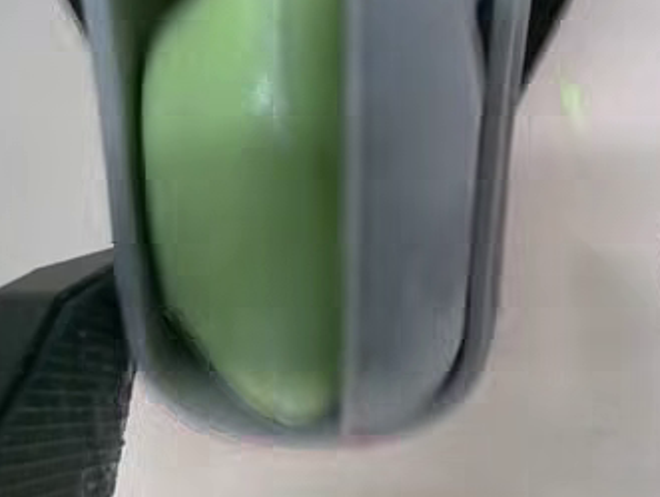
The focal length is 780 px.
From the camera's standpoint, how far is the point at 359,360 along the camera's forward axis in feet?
0.23

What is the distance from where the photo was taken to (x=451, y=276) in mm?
72

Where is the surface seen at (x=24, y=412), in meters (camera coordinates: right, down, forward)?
(-0.025, 0.013, 0.064)

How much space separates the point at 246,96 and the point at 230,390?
3.4 cm

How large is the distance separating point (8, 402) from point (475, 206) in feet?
0.14

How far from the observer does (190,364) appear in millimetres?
84

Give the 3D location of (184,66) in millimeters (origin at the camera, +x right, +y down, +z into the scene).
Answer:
(-13, -17, 70)

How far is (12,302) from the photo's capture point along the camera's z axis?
0.07 metres

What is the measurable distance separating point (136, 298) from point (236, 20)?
3.0cm

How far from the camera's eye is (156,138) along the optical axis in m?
0.07

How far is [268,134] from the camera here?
0.07 meters

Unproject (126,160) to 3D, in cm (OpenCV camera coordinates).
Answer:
(-2.0, -0.9, 7.8)

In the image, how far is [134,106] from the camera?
75 millimetres

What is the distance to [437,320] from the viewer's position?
0.07m

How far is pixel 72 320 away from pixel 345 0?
0.130 ft

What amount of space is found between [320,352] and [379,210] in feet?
0.05

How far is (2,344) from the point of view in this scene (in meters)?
0.07
